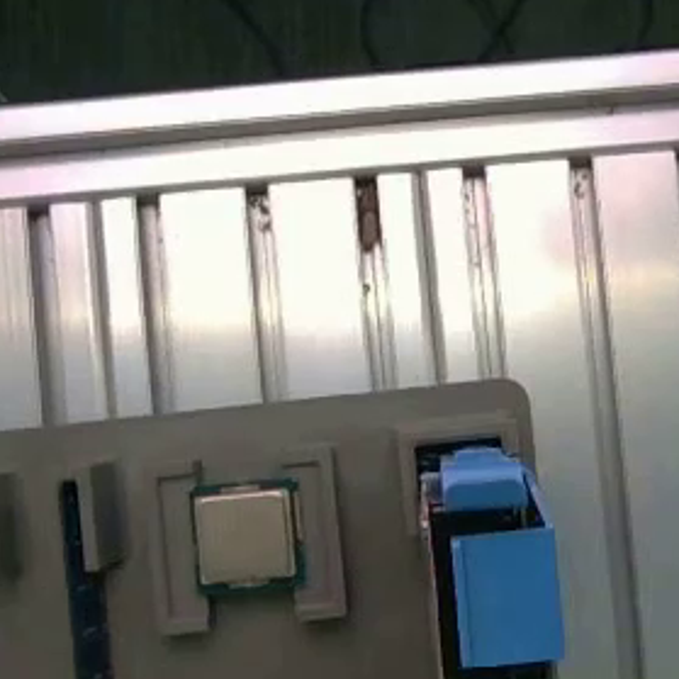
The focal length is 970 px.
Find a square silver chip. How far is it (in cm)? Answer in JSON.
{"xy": [244, 539], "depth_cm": 32.8}
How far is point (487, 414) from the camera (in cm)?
34.1
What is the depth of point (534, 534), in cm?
19.2
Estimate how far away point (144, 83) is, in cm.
119.8
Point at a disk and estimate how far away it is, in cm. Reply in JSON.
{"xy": [495, 590], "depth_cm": 19.1}
